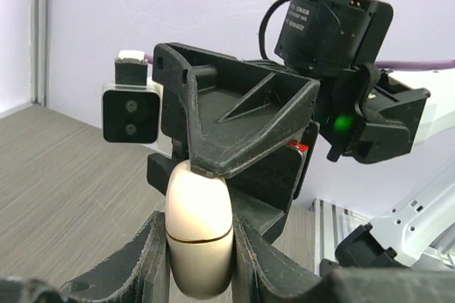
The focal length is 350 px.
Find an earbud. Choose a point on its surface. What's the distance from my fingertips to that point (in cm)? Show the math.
Where the fingertips would meet: at (200, 221), depth ≈ 14.9 cm
Earbud: at (199, 214), depth ≈ 11.1 cm
Ahead = object depth − fingertip depth = 11.1 − 14.9 = -3.8 cm
Right of the fingertips ≈ 0.0 cm
Down from the fingertips ≈ -0.7 cm
Distance = √(ahead² + right² + down²) = √((-3.8)² + 0.0² + (-0.7)²) = 3.9 cm
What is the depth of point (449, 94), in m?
0.296
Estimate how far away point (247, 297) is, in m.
0.086
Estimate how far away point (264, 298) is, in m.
0.065
